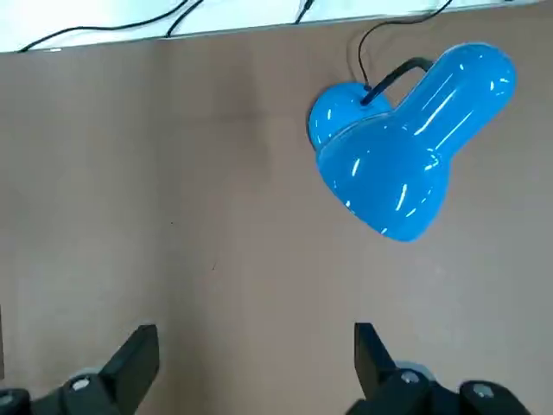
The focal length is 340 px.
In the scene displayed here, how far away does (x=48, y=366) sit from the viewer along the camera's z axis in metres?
0.56

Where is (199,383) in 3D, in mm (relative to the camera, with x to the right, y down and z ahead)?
(-132, 293, 558)

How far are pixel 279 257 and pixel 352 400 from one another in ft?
0.89

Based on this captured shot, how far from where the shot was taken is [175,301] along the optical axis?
21.87 inches

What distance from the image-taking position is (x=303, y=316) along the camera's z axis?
1.826 ft

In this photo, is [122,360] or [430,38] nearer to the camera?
[122,360]

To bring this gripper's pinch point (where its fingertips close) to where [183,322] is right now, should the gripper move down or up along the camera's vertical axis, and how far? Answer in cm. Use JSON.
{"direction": "down", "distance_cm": 13.5}

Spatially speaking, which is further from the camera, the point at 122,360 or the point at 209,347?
the point at 209,347

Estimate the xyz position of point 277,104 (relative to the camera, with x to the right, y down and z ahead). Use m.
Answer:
(0.000, -0.173, 0.551)

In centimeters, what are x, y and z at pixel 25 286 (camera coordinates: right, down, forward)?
(-42.1, 13.0, 55.4)

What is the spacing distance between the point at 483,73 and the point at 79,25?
611mm

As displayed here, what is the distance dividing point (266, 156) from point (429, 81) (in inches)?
13.84

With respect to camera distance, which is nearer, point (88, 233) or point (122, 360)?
point (122, 360)

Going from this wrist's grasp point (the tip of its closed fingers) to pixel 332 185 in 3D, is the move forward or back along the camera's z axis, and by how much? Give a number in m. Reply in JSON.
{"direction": "forward", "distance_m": 0.079}

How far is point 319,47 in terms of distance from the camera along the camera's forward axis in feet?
1.80

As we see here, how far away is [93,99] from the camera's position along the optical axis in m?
0.55

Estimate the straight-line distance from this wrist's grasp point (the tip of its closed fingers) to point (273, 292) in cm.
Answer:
40.9

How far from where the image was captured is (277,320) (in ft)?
1.83

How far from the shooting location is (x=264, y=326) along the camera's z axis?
0.56 m

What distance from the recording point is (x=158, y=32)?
1.804 feet

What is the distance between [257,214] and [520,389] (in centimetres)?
53.1

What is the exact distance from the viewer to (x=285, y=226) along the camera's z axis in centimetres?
55.4

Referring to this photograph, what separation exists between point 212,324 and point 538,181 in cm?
59.4

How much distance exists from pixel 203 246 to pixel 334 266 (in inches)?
8.66

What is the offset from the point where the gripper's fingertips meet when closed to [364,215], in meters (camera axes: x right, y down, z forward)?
(0.067, -0.050, 0.071)
